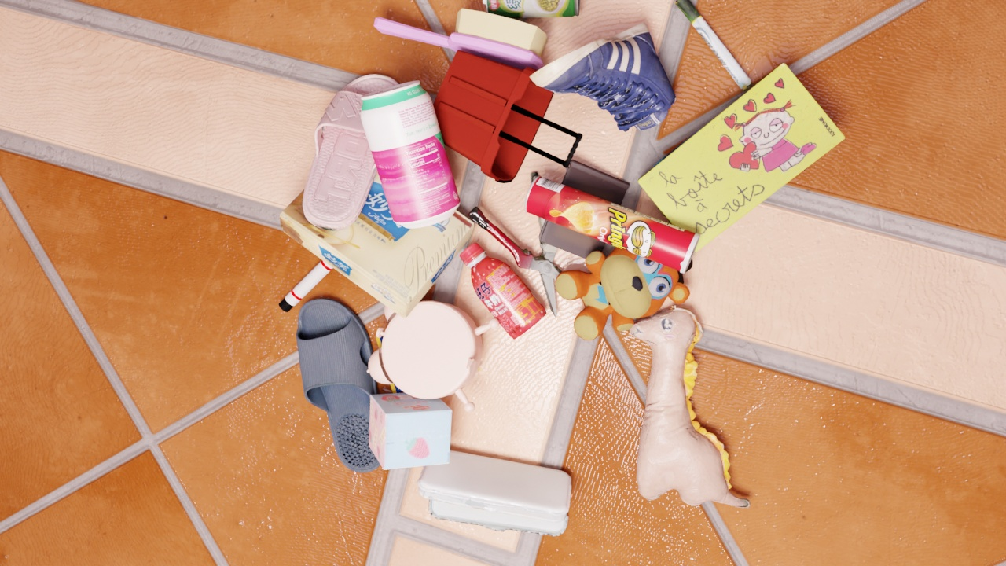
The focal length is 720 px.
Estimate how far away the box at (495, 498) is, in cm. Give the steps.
Edges: (418, 480), (569, 508)
Actual size parallel to the image plane ≈ 21.1 cm
Size in pixels = √((569 - 418)² + (508 - 480)²) = 154 px
Distance = focal length · actual size / size in pixels = 720 · 21.1 / 154 = 98.6 cm
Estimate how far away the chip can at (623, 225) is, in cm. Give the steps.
Edges: (528, 194), (692, 255)
Actual size parallel to the image plane ≈ 21.8 cm
Size in pixels = √((692 - 528)² + (255 - 194)²) = 175 px
Distance = focal length · actual size / size in pixels = 720 · 21.8 / 175 = 89.7 cm
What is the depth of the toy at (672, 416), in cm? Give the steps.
Edges: (645, 318), (696, 504)
Actual size parallel to the image plane ≈ 25.9 cm
Size in pixels = √((696 - 645)² + (504 - 318)²) = 193 px
Distance = focal length · actual size / size in pixels = 720 · 25.9 / 193 = 96.6 cm
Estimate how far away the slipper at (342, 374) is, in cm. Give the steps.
Edges: (330, 298), (349, 468)
Actual size parallel to the image plane ≈ 24.3 cm
Size in pixels = √((349 - 330)² + (468 - 298)²) = 171 px
Distance = focal length · actual size / size in pixels = 720 · 24.3 / 171 = 102.3 cm
